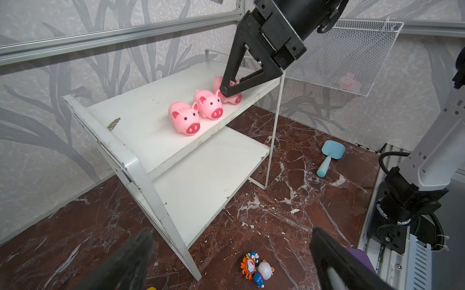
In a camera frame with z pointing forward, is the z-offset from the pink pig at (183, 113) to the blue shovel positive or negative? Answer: Positive
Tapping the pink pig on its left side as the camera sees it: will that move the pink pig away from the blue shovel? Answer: No
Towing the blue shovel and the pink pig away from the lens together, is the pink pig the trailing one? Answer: Yes
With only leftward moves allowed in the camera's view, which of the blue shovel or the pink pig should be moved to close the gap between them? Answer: The blue shovel
